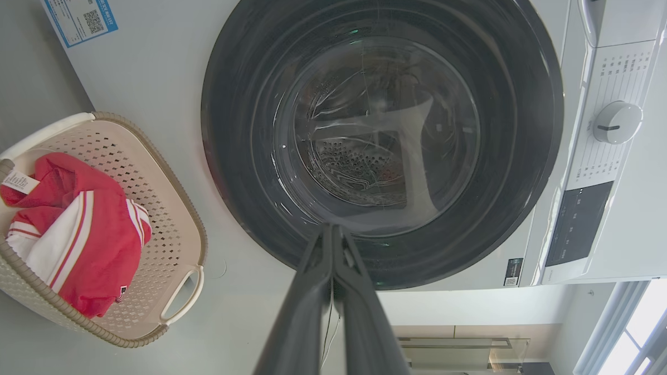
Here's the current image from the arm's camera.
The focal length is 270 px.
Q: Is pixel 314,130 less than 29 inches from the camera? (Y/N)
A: Y.
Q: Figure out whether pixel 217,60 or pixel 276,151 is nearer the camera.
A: Pixel 217,60.
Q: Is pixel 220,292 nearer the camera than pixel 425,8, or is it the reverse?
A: Pixel 425,8.
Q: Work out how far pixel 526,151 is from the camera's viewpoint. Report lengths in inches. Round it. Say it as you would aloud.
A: Thirteen inches.
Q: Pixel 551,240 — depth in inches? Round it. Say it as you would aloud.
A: Sixteen inches.
